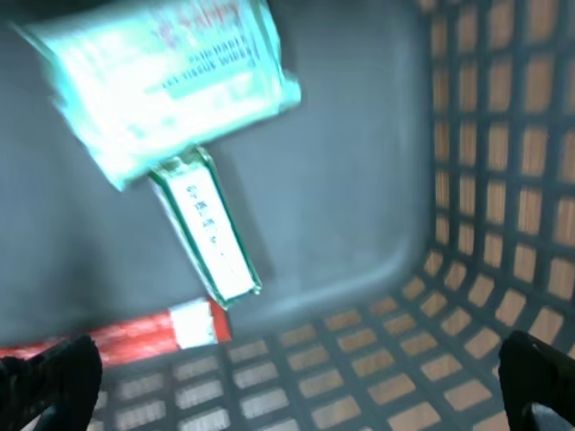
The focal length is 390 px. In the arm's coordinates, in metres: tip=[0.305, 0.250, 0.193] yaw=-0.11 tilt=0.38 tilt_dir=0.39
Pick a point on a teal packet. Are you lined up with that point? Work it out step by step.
Teal packet: at (187, 186)
Going straight down, the gripper lands at: (215, 202)
Error right in the image ≈ -0.016 m
Error up in the image ≈ 0.011 m
Image right, in the arm's axes = (cos(yaw), sin(yaw)) = (cos(-0.11), sin(-0.11)) = (0.994, -0.110)
Image up, in the arm's axes = (-sin(yaw), cos(yaw)) = (0.110, 0.994)
Move = error right × image right + error up × image up = -0.016 × (0.994, -0.110) + 0.011 × (0.110, 0.994) = (-0.015, 0.013) m
Goal = tip + move = (0.305, 0.250) + (-0.015, 0.013) = (0.290, 0.263) m
Distance to move = √((-0.015)² + 0.013²) = 0.01985 m
Lined up (within 0.02 m)? 0.01985 < 0.02, so yes
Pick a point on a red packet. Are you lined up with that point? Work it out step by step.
Red packet: at (187, 327)
Going straight down, the gripper lands at: (215, 202)
Error right in the image ≈ -0.023 m
Error up in the image ≈ -0.090 m
Image right, in the arm's axes = (cos(yaw), sin(yaw)) = (cos(-0.11), sin(-0.11)) = (0.994, -0.110)
Image up, in the arm's axes = (-sin(yaw), cos(yaw)) = (0.110, 0.994)
Move = error right × image right + error up × image up = -0.023 × (0.994, -0.110) + (-0.090) × (0.110, 0.994) = (-0.033, -0.087) m
Goal = tip + move = (0.305, 0.250) + (-0.033, -0.087) = (0.272, 0.163) m
Distance to move = √((-0.033)² + (-0.087)²) = 0.093 m
Lined up (within 0.02 m)? 0.093 ≥ 0.02, so no
